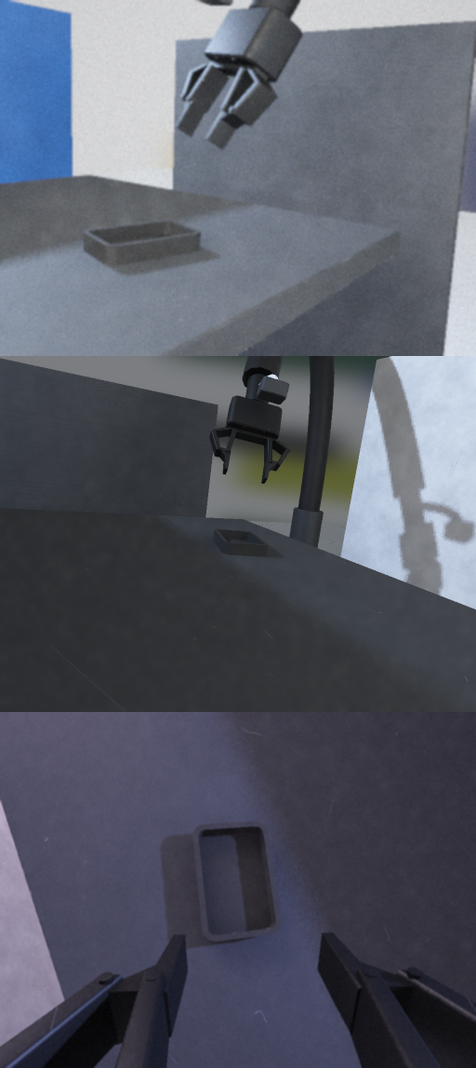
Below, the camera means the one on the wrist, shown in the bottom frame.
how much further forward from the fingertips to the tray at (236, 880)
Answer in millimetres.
118 millimetres
